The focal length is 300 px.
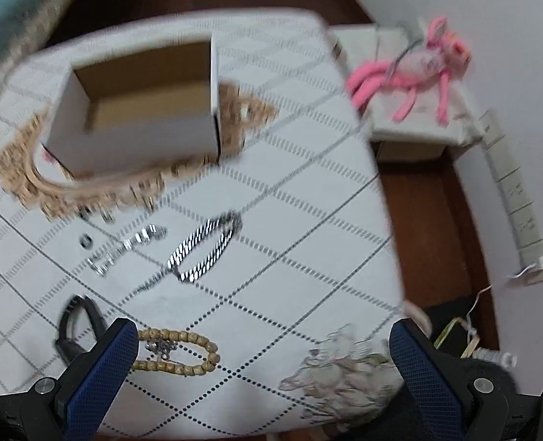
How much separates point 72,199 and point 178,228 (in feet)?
0.43

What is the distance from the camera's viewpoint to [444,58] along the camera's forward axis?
592 mm

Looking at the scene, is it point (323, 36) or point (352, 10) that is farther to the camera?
point (352, 10)

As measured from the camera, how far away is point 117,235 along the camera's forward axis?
263mm

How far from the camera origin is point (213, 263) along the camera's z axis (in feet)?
0.86

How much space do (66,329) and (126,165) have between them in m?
0.18

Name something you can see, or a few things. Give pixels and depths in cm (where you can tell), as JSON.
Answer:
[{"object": "wooden bead bracelet", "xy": [177, 352]}, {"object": "table", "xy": [315, 245], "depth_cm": 27.5}, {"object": "small black ring", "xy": [86, 240]}, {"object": "pink plush toy", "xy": [413, 67], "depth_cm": 64.5}, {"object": "thick silver chain bracelet", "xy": [206, 248]}, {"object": "black band", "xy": [77, 330]}]

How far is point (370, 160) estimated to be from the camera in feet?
1.02

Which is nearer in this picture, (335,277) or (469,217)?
(335,277)

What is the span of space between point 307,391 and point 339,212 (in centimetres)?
17.0

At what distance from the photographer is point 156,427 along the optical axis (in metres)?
0.21

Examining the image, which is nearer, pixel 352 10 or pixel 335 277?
pixel 335 277

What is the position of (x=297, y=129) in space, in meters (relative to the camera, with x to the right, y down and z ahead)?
(0.029, -0.100, 0.318)

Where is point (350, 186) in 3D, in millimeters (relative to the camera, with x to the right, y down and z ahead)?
(80, -35, 299)

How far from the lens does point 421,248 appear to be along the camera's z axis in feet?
2.43

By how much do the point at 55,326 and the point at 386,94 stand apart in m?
0.80

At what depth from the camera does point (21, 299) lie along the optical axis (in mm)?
229

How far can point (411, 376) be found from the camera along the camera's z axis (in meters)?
0.08
